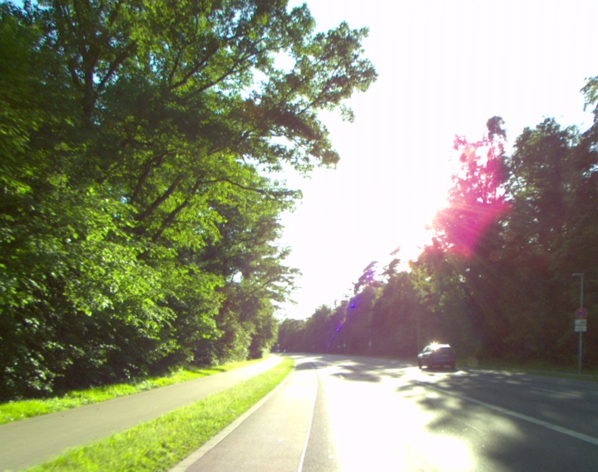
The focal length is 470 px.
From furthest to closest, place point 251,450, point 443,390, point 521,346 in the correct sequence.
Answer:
point 521,346 > point 443,390 > point 251,450

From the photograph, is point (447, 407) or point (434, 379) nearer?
point (447, 407)

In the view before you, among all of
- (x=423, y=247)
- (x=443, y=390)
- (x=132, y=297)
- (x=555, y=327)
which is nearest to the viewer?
(x=443, y=390)

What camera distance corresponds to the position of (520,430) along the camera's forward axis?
804 cm

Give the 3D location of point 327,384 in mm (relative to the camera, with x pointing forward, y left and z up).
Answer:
(20618, -1329, -6743)

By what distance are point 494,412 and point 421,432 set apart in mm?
2994

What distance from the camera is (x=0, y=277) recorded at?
32.1ft

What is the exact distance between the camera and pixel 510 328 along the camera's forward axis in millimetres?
38427

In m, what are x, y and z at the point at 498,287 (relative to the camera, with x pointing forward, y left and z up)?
(45.87, -19.84, -5.00)

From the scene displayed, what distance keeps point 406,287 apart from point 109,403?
227ft

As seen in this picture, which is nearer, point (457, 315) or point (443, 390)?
point (443, 390)

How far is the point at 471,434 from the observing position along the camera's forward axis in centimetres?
787

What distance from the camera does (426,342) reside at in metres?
60.6

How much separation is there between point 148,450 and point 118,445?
65 centimetres

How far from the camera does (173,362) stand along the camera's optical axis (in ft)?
79.8

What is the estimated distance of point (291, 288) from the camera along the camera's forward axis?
189 feet

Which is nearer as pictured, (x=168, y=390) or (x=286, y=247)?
(x=168, y=390)

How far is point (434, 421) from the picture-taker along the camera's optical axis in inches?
373

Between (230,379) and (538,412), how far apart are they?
61.3ft

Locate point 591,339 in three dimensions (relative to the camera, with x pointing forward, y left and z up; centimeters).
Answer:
(2563, -1695, -583)

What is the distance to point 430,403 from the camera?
1261 centimetres

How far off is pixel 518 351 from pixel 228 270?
30.3 m

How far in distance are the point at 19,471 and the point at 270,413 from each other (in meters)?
6.40
